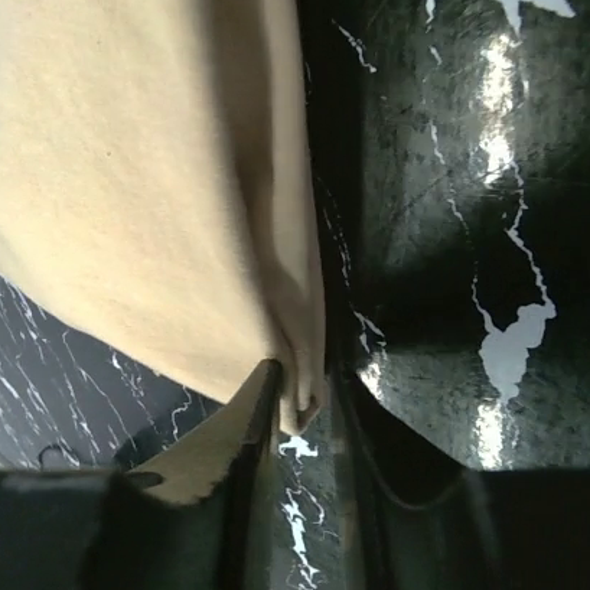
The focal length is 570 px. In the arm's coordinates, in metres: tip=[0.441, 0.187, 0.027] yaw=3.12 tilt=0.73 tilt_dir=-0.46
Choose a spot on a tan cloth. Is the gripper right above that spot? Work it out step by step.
Tan cloth: at (107, 97)
Where the gripper would land: (303, 372)
Error right in the image: about -0.053 m
Error up in the image: about 0.065 m
Image right, in the arm's axes = (cos(yaw), sin(yaw)) = (cos(3.12), sin(3.12)) = (-1.000, 0.022)
Image up, in the arm's axes = (-sin(yaw), cos(yaw)) = (-0.022, -1.000)
Move = error right * image right + error up * image up = -0.053 * (-1.000, 0.022) + 0.065 * (-0.022, -1.000) = (0.052, -0.066) m
New position = tip + move = (0.441, 0.187) + (0.052, -0.066) = (0.493, 0.121) m
Length of the move = sqrt(0.052^2 + (-0.066)^2) = 0.084 m
Lined up (within 0.02 m)? 0.084 >= 0.02, so no
